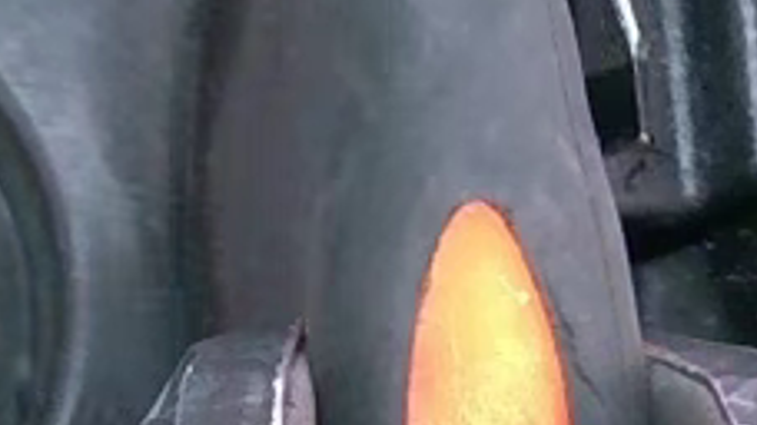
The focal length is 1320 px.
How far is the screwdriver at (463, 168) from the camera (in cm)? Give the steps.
True size ≈ 1.8 cm
Opposite edges: (329, 177), (597, 160)
Size in the image = sqrt((597 - 329)^2 + (177 - 160)^2) = 269 px
Depth = focal length * true size / size in the image = 1320 * 1.8 / 269 = 8.8 cm
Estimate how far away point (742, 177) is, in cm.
12.4
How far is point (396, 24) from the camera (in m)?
0.088
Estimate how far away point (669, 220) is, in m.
0.126
